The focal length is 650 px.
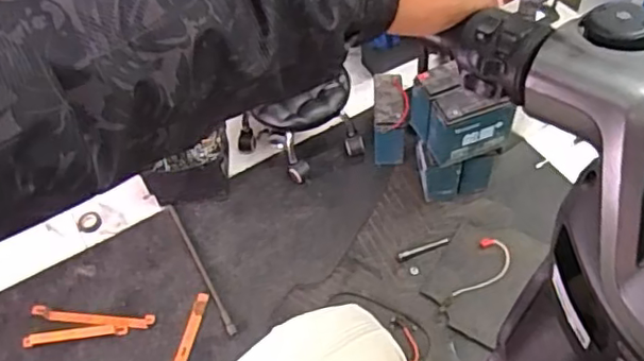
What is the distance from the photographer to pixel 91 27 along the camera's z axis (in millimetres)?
326

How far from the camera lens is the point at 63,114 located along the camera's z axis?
31.1 cm

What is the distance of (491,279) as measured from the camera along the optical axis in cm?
147.1

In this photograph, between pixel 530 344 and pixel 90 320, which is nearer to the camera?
pixel 530 344

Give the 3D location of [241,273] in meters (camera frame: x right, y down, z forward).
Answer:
(-0.192, 0.223, 1.562)

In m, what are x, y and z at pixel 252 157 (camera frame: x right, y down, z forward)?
(-0.190, -0.062, 1.782)

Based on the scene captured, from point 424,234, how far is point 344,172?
10.68 inches

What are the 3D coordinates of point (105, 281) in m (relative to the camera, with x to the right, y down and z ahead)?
(-0.517, 0.243, 1.559)

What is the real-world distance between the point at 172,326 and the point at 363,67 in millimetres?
935

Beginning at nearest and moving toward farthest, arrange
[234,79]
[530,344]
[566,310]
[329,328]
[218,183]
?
[234,79] → [329,328] → [566,310] → [530,344] → [218,183]

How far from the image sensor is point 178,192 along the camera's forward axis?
1636 mm

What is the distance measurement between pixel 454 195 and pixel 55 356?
1.003m

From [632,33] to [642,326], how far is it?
206mm

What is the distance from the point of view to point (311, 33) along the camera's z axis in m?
0.425

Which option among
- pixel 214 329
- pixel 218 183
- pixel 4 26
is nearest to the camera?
pixel 4 26

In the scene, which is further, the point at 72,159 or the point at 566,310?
the point at 566,310

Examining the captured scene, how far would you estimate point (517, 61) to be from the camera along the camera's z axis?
0.468 m

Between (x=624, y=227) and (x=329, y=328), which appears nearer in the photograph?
(x=624, y=227)

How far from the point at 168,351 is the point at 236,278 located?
227 mm

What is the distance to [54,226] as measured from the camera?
1633 mm

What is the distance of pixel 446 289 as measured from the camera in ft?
4.872

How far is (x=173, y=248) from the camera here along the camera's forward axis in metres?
1.603

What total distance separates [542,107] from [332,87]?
113.6 cm
